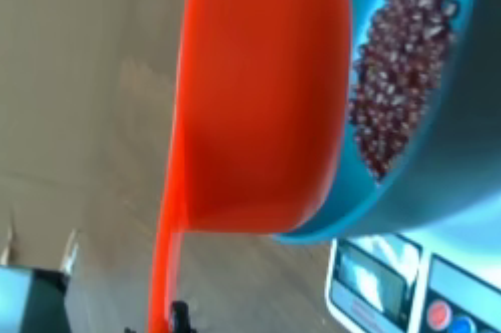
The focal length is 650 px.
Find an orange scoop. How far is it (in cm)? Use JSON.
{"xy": [261, 77], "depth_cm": 11.3}
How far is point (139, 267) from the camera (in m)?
0.734
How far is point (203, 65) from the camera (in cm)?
11.3
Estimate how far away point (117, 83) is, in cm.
101.7
